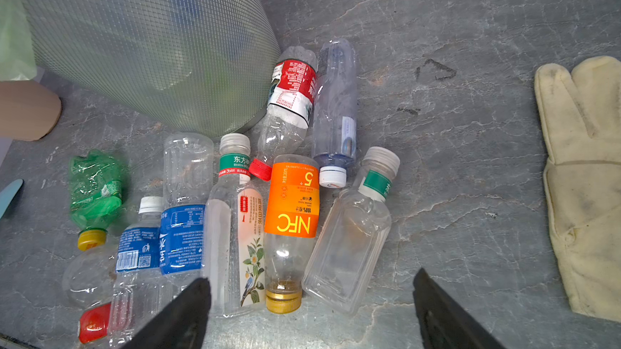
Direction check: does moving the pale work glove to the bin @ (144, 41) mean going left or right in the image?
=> left
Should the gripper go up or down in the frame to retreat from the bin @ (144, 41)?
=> down
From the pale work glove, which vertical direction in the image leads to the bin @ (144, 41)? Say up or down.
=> up
